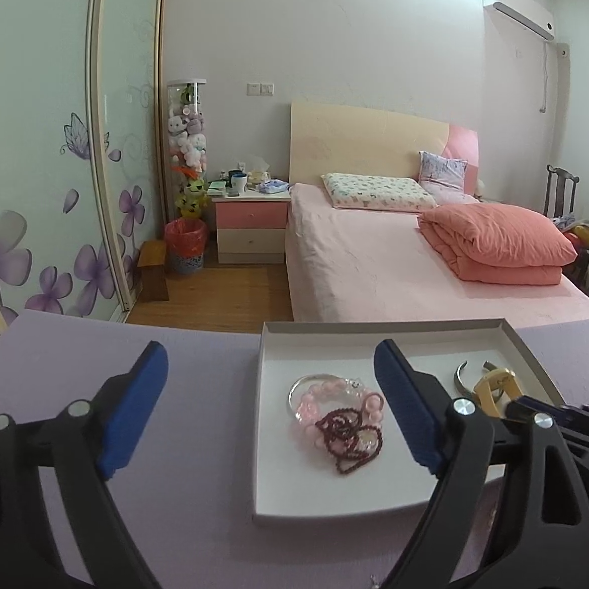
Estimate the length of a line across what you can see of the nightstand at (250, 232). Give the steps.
Actual size ≈ 46.0 cm
Endpoints: (250, 190), (250, 263)
Apparent size = 263 - 190 = 73 px
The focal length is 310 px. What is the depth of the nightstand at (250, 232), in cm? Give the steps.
Distance from the camera = focal length · actual size / apparent size = 310 · 46.0 / 73 = 195.3 cm
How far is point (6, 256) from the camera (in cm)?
65.3
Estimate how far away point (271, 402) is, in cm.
27.1
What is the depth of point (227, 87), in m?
1.780
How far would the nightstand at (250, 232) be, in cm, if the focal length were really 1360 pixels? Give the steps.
Distance from the camera = focal length · actual size / apparent size = 1360 · 46.0 / 73 = 857.0 cm
